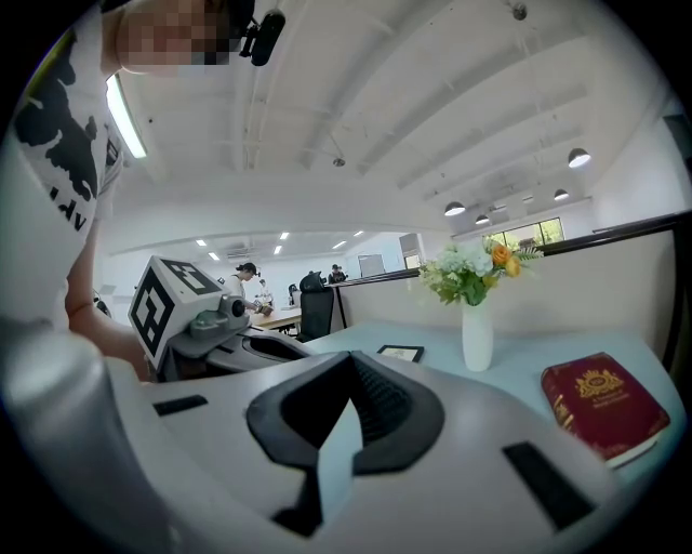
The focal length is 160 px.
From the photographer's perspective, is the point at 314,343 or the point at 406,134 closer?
the point at 314,343

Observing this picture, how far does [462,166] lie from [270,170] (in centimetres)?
463.7

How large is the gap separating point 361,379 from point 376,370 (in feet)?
0.061

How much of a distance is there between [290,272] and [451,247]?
505.9 cm

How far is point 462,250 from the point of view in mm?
275

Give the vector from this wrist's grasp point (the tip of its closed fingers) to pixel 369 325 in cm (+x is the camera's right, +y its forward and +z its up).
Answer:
(11.0, 82.2, -24.5)

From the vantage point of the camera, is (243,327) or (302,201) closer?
(243,327)

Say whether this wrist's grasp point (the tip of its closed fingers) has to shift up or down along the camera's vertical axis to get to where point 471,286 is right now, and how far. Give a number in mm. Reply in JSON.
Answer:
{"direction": "up", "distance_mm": 29}

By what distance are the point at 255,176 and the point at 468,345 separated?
368.6cm

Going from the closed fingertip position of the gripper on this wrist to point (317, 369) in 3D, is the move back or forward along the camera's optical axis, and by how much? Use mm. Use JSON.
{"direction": "back", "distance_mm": 27}

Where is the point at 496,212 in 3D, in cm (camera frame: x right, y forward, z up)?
(519.2, 449.8, 220.3)

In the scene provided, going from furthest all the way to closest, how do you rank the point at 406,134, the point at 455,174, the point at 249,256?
1. the point at 249,256
2. the point at 455,174
3. the point at 406,134

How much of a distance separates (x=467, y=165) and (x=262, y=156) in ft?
15.861

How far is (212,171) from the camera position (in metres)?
2.120

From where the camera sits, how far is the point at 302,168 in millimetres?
3095

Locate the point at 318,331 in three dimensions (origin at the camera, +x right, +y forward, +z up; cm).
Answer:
(-26.3, 124.5, -45.7)

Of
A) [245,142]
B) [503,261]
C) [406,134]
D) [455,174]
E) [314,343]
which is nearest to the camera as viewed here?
[503,261]

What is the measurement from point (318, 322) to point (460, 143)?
464.3 cm

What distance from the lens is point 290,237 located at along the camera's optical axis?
4924 mm

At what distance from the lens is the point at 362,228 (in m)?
3.983

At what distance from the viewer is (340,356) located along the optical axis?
3.79 inches

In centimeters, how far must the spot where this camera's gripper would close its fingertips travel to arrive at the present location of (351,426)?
28.8

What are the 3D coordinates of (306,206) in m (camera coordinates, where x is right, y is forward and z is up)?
(-0.918, 3.129, 1.388)

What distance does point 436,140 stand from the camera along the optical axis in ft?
8.967

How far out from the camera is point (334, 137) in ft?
8.305

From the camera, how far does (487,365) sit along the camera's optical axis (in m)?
0.298

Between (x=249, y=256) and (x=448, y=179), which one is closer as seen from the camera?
(x=448, y=179)
